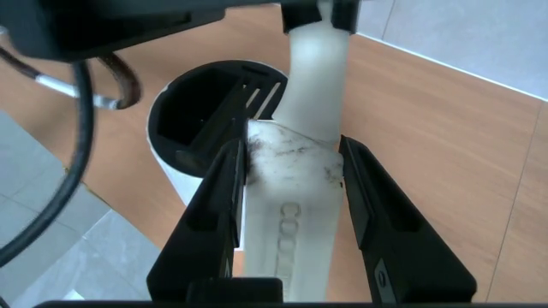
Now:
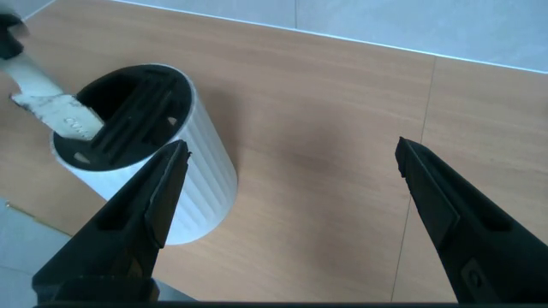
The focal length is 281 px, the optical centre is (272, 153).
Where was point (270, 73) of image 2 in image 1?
[348, 84]
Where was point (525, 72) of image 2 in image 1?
out of view
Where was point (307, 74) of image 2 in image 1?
[390, 93]
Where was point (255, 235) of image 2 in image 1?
hidden
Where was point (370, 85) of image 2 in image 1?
[459, 121]
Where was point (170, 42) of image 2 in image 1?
[245, 30]
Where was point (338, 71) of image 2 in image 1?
[424, 97]
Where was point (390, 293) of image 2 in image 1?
out of view
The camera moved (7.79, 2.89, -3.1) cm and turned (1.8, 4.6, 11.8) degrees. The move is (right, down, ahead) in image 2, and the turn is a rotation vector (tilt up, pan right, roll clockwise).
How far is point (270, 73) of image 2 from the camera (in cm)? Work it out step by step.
Match in image 1: (348, 84)
Lens distortion: small
With the camera's turn undone = (348, 84) rotated by (-1.8, -4.6, -11.8) degrees = (310, 83)
Parallax in x = 310 - 270 = 40 px
Pixels from centre = 310 - 272 = 38 px
Depth = (focal length * move right - pixels from centre * move ahead) / parallax = (281 * 7.79 - 38 * (-3.1)) / 40 = (2188.99 - (-117.8)) / 40 = 2306.79 / 40 = 57.7 cm
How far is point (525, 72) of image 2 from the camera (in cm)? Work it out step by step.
Match in image 1: out of view, so can't triangulate
Estimated depth ≈ 51.0 cm
